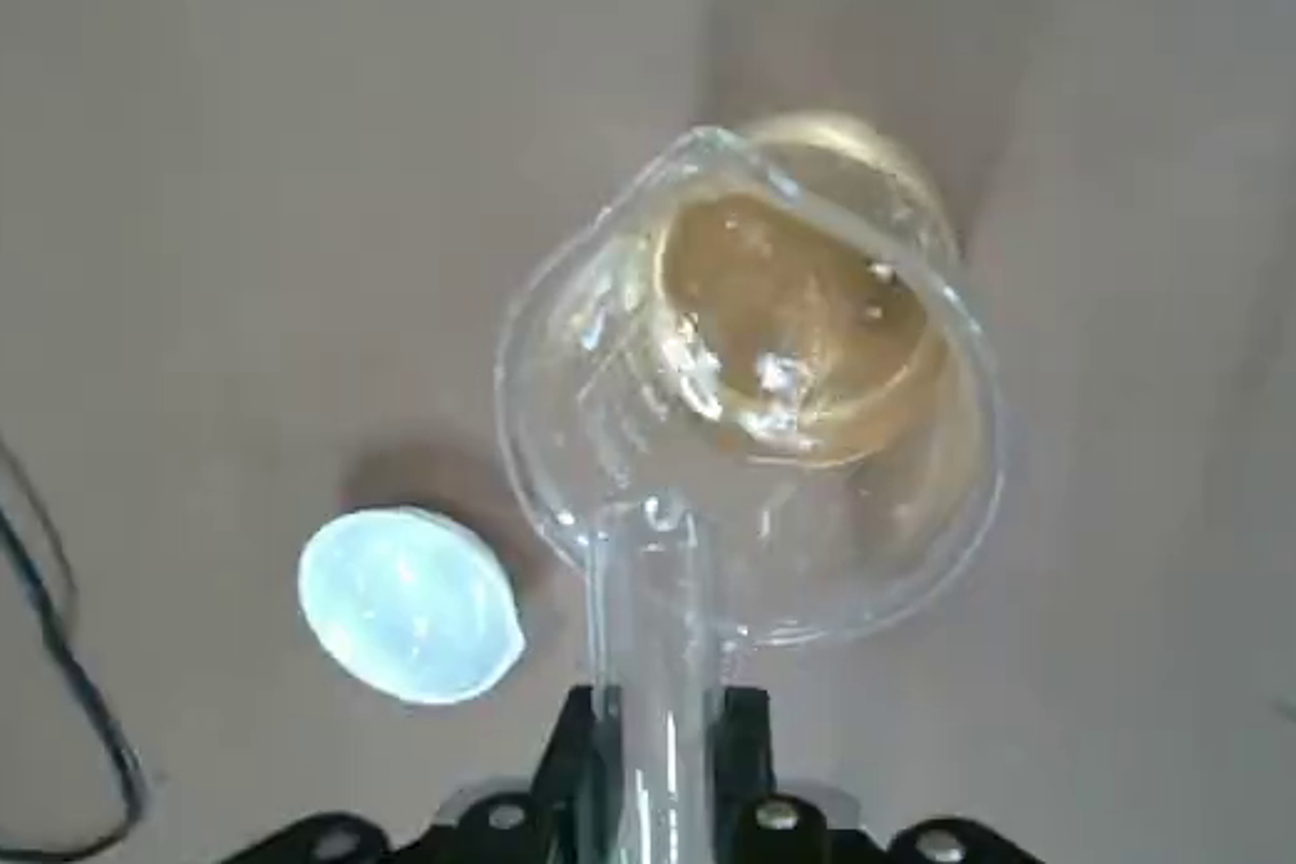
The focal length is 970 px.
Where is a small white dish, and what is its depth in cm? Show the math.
Pixel: (405, 597)
Edge pixels: (330, 521), (493, 685)
Span in pixels = √((493 − 330)² + (685 − 521)²) = 231 px
Physical span ≈ 6.6 cm
Depth = focal length × physical span ÷ span in pixels = 970 × 6.6 ÷ 231 = 27.7 cm
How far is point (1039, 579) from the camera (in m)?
0.261
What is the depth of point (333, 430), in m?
0.280
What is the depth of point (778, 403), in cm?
22.0
